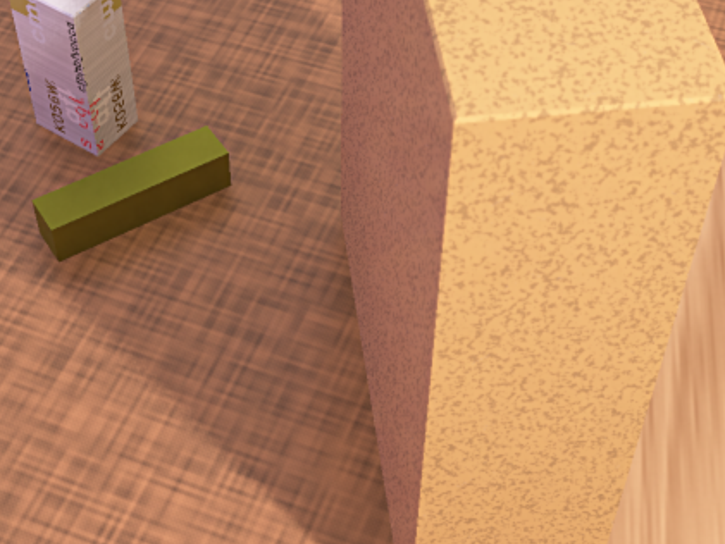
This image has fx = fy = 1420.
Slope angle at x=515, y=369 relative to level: 90°
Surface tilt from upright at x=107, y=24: 0°
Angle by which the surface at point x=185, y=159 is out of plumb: 89°
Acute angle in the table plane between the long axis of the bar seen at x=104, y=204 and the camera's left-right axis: 33°
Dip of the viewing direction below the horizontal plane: 51°
